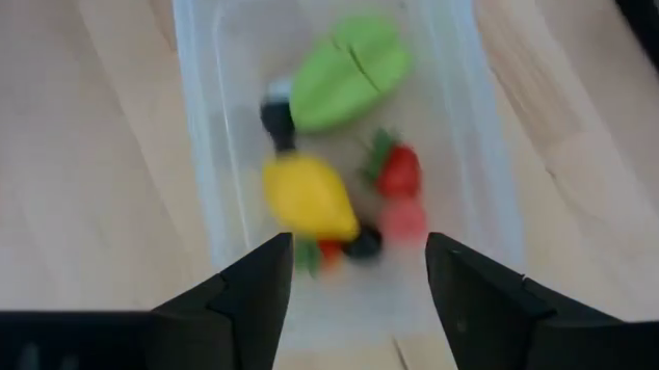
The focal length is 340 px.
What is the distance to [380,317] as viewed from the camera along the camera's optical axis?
0.675ft

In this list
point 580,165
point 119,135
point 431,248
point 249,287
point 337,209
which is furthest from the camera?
point 119,135

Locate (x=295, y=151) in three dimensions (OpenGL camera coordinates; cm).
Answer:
(-2.1, 2.1, -21.0)

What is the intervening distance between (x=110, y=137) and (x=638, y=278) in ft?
1.14

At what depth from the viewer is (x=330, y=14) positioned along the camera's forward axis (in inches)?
8.87

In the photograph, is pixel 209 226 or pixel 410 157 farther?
pixel 209 226

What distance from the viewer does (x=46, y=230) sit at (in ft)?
0.74

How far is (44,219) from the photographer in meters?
0.23

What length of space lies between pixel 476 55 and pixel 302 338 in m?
0.21

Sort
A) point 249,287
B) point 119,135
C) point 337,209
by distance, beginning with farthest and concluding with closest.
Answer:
point 119,135 > point 337,209 > point 249,287

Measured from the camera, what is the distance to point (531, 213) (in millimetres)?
206

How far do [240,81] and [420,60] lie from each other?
0.12m

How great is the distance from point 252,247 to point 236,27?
14.8 cm

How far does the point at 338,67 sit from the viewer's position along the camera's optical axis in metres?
0.18

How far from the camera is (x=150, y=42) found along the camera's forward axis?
232 millimetres

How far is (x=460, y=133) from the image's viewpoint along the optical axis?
0.697 feet

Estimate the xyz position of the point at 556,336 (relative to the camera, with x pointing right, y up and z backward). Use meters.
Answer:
(0.036, -0.024, -0.052)

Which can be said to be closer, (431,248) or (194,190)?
(431,248)

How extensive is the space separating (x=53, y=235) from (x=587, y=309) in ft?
0.93

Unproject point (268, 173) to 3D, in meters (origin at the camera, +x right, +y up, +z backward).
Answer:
(-0.033, 0.006, -0.183)

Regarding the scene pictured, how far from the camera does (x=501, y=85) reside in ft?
0.70

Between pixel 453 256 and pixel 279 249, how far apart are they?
0.04 meters

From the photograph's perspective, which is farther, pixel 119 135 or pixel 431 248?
pixel 119 135
